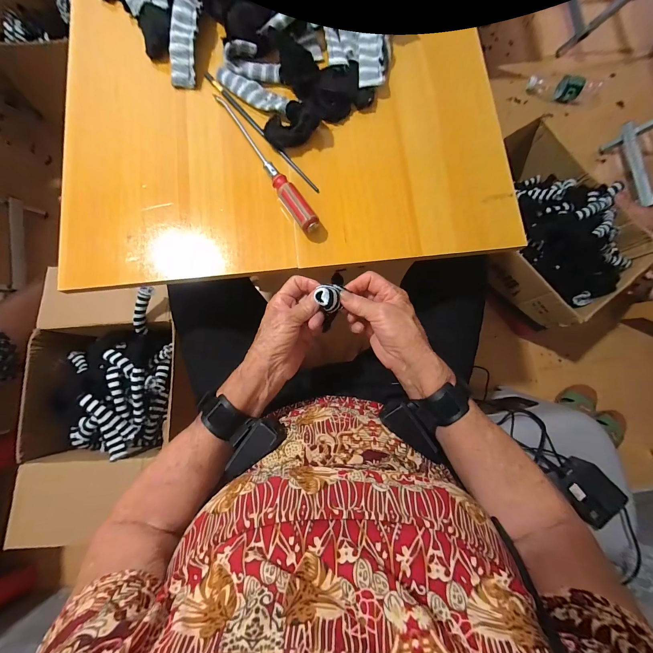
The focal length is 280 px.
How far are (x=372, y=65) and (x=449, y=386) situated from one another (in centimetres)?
43.0

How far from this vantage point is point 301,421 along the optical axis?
1.080ft

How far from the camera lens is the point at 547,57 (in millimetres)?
1011

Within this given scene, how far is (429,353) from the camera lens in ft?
0.98

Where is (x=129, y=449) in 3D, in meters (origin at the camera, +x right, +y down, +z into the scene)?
(-0.390, 0.243, 0.560)

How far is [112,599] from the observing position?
0.650 feet

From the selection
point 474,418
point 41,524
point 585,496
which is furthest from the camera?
point 41,524

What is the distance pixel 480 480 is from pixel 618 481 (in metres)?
0.47

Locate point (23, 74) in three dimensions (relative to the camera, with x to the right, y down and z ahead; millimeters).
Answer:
(-796, -662, 744)

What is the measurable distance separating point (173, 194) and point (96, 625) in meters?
0.42

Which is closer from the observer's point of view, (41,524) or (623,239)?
(41,524)

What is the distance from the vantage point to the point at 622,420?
2.739 ft

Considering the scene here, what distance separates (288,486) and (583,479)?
539 mm

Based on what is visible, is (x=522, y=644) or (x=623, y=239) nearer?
(x=522, y=644)

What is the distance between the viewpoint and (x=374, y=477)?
0.26 m

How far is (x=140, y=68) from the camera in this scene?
0.41 m

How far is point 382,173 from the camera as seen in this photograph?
380 mm

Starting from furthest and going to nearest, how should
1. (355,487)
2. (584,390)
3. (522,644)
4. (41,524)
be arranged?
(584,390)
(41,524)
(355,487)
(522,644)

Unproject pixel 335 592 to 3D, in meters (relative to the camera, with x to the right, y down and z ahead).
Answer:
(0.006, 0.171, 0.182)

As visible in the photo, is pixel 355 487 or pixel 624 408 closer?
pixel 355 487

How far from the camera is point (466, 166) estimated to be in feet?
1.25

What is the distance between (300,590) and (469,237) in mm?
394

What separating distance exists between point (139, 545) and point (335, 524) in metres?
0.18
